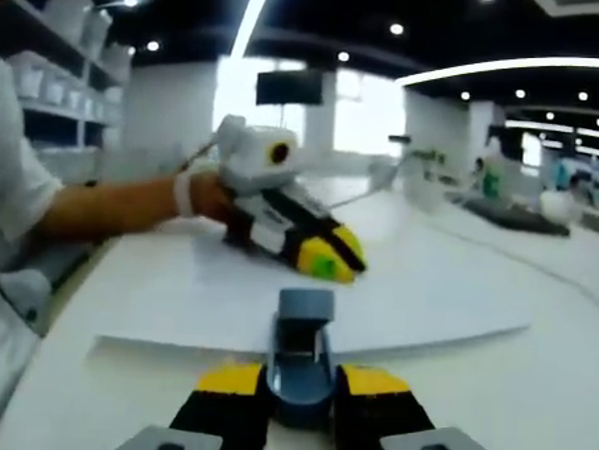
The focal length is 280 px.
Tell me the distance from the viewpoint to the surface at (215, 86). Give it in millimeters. Looks like 3872 mm.
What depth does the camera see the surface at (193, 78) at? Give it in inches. 147 in or so.
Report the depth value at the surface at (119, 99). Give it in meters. I'd say 2.83 m.
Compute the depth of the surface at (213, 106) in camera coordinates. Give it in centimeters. Close to 393 cm.
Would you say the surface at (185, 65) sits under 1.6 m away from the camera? no
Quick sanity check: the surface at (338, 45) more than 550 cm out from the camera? no
